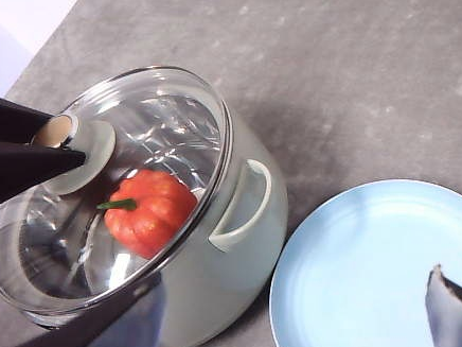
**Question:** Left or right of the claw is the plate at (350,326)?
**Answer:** right

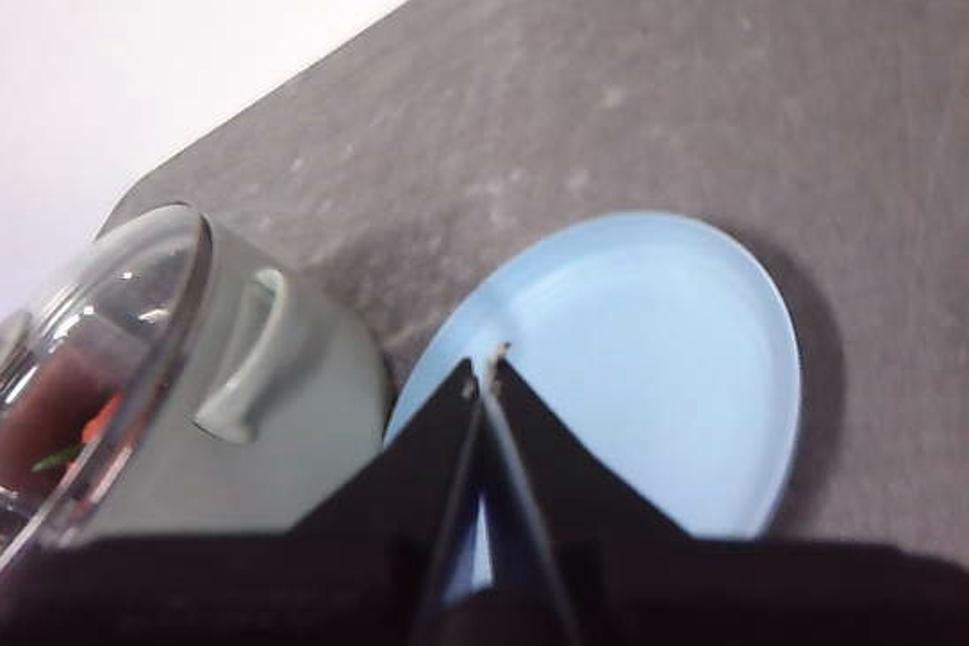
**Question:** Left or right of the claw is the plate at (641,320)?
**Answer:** right

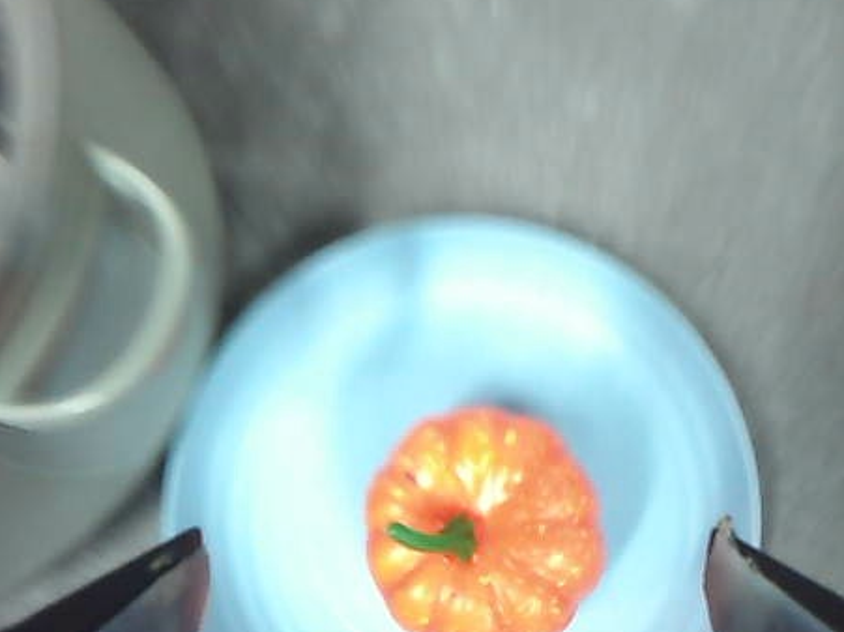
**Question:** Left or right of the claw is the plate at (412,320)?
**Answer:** left

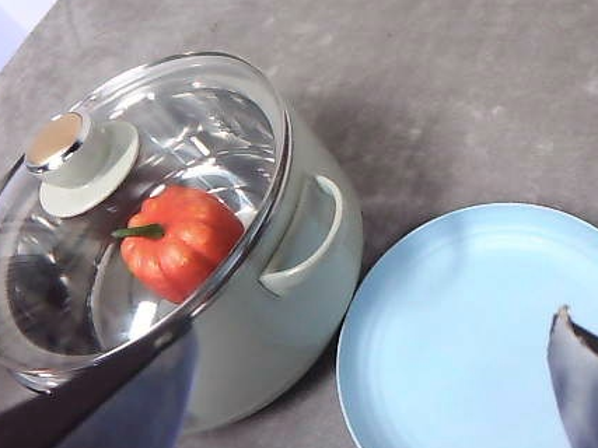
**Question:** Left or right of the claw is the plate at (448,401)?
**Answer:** right

